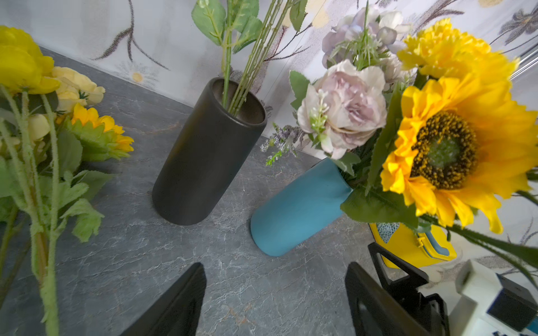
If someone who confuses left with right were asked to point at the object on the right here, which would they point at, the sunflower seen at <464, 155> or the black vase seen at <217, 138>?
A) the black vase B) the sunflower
A
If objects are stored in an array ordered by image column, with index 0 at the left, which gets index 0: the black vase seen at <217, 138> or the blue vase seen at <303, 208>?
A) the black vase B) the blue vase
A
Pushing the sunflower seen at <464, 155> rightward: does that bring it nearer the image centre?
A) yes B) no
B
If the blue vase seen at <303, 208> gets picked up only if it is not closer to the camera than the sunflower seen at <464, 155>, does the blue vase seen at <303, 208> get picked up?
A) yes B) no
A
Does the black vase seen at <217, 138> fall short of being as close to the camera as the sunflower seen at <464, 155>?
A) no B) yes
B
